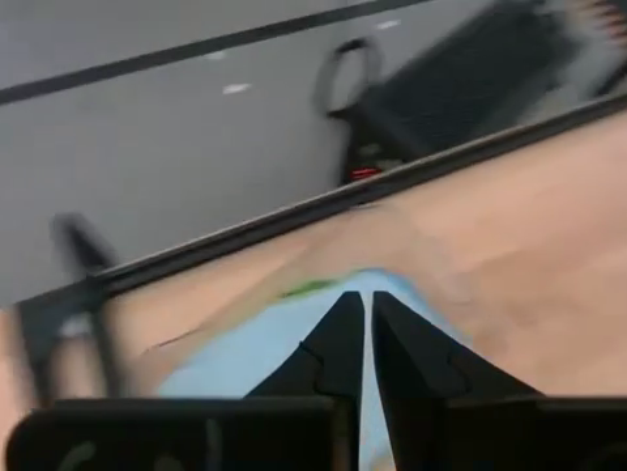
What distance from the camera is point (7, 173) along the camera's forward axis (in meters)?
1.413

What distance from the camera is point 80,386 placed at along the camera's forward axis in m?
0.381

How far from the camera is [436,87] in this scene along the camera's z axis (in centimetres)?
91.7

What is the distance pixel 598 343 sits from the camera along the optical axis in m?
0.439

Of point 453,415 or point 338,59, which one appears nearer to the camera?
point 453,415

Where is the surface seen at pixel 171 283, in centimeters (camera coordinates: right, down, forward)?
(-14.3, 4.9, 43.4)

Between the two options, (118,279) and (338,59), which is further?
(338,59)

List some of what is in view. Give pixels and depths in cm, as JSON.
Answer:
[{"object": "blue towels", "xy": [218, 377], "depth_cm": 33.1}]

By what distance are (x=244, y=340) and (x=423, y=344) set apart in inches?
11.38

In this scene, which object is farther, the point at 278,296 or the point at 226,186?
the point at 226,186

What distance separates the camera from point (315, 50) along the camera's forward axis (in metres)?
1.715

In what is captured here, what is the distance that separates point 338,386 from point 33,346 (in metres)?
0.422

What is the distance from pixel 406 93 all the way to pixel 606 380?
2.190 ft

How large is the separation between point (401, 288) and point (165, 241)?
1111mm

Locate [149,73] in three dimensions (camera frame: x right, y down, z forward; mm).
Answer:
(-616, -607, 1615)

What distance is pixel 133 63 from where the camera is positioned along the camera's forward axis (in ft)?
5.362

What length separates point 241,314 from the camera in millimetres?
421

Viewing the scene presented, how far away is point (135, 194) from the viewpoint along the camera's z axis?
55.65 inches
